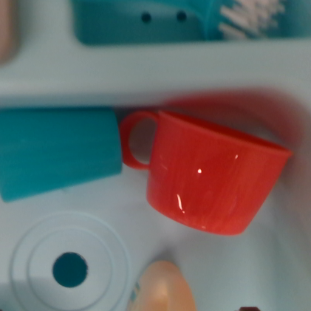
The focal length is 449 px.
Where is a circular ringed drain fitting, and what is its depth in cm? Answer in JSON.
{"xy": [69, 270], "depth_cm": 23.0}
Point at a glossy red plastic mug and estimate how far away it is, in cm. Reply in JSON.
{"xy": [216, 179], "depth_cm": 17.7}
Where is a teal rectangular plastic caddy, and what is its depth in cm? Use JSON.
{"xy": [127, 23], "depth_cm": 20.0}
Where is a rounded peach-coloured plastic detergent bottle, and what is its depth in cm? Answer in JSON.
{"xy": [164, 304], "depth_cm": 18.0}
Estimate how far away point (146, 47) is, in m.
0.163
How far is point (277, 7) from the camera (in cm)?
18.2
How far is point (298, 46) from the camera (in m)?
0.164
